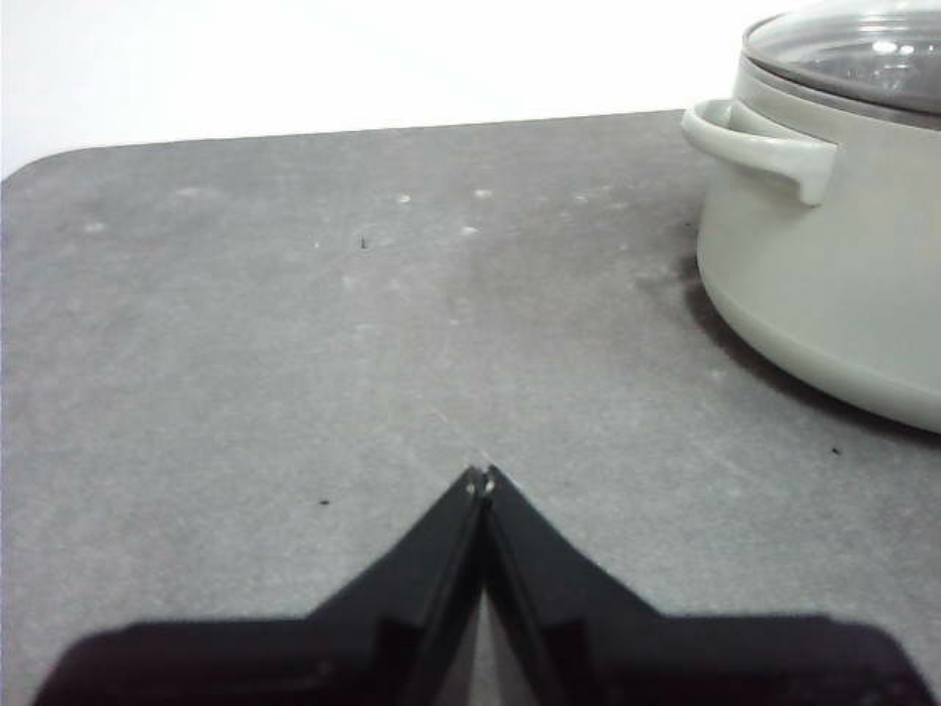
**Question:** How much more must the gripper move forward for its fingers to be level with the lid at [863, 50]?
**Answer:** 27.8 cm.

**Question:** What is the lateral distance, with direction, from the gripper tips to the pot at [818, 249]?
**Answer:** Right 13.7 cm.

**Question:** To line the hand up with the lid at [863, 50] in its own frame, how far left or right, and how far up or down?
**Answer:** Right 20.5 cm / up 9.8 cm.

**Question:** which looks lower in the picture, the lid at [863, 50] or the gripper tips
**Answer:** The gripper tips.

